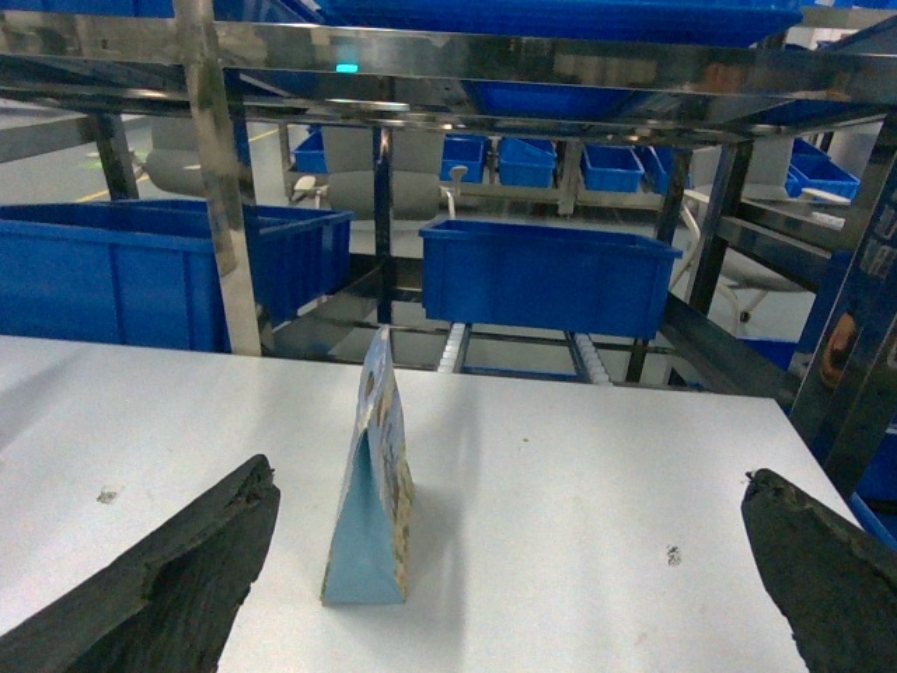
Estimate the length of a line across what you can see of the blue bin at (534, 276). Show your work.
Actual size ~ 43.1 cm
Edges: (423, 266), (666, 288)
Apparent size = sqrt((666 - 423)**2 + (288 - 266)**2) = 244 px
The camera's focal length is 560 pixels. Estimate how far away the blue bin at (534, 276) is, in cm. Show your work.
Depth = focal length * actual size / apparent size = 560 * 43.1 / 244 = 98.9 cm
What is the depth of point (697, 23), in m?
0.468
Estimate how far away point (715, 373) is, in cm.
88.1
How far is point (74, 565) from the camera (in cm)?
40.0
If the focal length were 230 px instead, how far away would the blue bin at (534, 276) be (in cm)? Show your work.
Depth = focal length * actual size / apparent size = 230 * 43.1 / 244 = 40.6 cm
